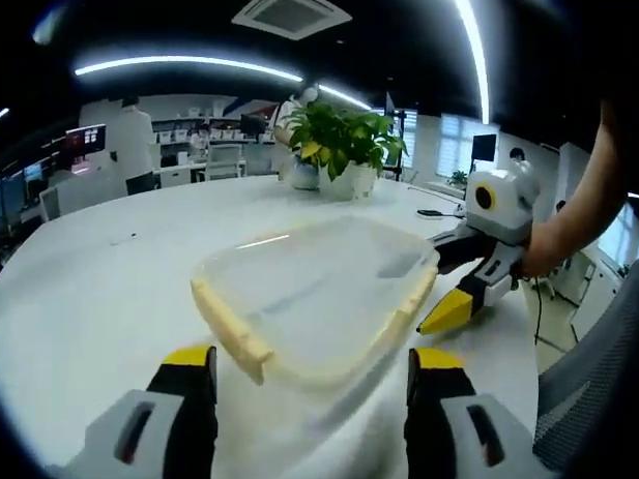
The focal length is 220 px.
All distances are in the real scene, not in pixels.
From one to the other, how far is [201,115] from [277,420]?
574.0cm

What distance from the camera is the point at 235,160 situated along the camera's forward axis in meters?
2.57

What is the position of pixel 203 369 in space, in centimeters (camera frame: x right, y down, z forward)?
(-4.9, 5.4, 7.0)

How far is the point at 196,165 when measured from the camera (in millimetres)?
2413

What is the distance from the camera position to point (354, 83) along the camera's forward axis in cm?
423.9

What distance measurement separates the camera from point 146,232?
32.1cm

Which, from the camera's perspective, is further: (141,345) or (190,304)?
(190,304)

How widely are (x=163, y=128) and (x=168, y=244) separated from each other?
5148 mm

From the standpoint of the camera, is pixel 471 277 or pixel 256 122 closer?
pixel 471 277

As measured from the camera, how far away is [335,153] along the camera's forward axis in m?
0.58

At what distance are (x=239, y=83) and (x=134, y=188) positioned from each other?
4.28 m

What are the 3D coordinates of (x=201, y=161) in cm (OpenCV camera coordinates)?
(-205.2, -138.4, 326.4)

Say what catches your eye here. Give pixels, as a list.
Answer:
- food container (315, 302)
- white counter (99, 292)

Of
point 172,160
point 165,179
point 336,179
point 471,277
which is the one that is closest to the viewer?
point 471,277

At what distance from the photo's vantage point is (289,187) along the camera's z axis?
0.82 metres

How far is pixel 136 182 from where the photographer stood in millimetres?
1488

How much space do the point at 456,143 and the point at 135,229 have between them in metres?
6.01

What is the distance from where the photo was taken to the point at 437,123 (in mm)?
4459
